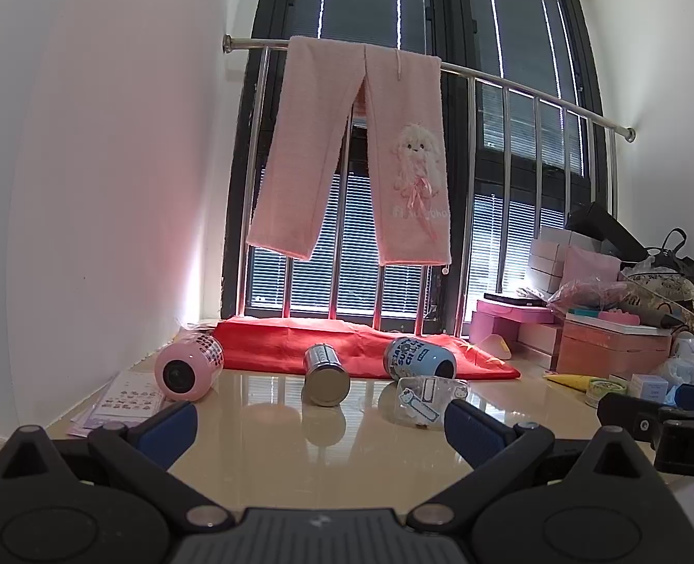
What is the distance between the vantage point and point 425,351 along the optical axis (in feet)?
2.007

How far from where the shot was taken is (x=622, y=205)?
1257 millimetres

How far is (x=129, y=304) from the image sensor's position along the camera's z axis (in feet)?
1.909

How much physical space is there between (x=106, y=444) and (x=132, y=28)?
0.602 meters

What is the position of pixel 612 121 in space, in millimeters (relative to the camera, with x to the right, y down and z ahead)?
(1077, -662, 1204)

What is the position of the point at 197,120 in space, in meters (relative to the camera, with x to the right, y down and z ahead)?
(-0.369, -0.414, 0.872)

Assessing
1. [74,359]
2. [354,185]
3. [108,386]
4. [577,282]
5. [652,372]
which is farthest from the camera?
[354,185]

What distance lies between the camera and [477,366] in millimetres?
817

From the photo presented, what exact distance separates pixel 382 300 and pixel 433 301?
20.0 cm

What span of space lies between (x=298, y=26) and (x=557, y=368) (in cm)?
132.7

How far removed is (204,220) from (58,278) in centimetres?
75.4

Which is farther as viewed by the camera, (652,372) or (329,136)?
(329,136)

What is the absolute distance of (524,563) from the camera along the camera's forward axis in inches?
1.65

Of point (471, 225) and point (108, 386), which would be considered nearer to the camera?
point (108, 386)

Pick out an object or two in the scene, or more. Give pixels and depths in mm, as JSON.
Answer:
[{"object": "glossy beige countertop", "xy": [272, 459], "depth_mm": 364}]

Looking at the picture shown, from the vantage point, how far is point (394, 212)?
1025 millimetres

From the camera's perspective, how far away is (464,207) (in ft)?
3.825

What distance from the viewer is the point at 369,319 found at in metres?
1.144
